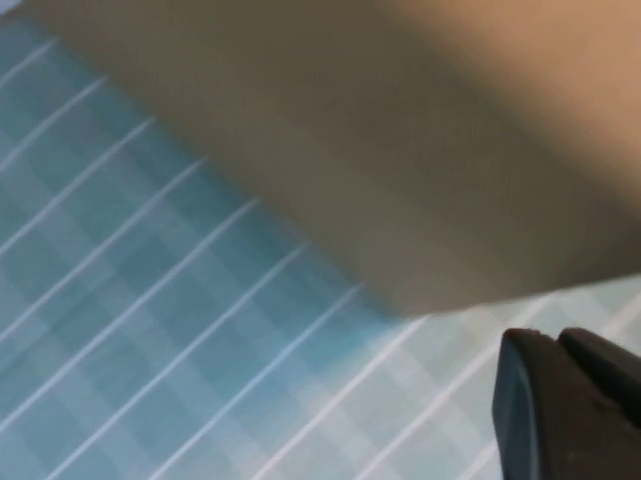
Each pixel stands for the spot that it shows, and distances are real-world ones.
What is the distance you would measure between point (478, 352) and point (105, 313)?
0.734 ft

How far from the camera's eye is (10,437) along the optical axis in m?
0.357

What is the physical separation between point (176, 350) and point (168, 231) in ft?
0.238

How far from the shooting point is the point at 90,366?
363 millimetres

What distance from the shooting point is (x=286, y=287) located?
1.211 ft

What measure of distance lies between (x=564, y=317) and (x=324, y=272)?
145 millimetres

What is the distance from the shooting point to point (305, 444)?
0.355m

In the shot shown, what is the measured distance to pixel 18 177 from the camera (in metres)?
0.382

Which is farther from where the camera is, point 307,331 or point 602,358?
point 307,331

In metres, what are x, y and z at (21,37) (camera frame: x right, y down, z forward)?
(-0.193, -0.134, 0.394)

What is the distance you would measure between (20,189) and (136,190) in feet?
0.235

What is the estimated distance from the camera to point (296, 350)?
36.4cm

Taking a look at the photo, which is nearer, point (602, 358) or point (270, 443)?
point (602, 358)

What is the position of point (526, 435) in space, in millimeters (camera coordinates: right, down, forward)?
(32, 30, 98)

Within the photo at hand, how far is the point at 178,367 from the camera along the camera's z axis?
36.3 cm

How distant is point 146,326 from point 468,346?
19.2 cm

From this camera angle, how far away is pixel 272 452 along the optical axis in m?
0.355

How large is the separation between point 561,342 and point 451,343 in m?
0.257

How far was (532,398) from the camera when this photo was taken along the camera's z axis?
9.4 centimetres

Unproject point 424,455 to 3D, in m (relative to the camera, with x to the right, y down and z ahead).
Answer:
(0.059, 0.122, 0.354)

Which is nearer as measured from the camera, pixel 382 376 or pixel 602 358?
pixel 602 358
